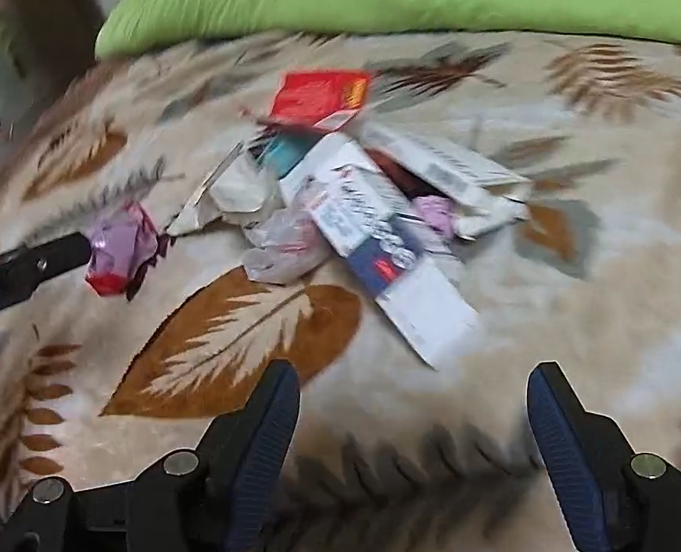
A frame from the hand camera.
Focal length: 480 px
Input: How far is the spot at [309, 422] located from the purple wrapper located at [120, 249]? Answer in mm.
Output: The distance is about 191 mm.
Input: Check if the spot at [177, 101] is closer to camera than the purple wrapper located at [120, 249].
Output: no
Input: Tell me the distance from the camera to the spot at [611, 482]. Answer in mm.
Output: The camera is 69 mm from the spot at [611, 482].
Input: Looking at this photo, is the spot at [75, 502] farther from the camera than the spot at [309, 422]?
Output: no
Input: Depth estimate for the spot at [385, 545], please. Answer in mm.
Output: About 181 mm.
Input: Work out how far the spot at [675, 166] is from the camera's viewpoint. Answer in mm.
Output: Roughly 251 mm.
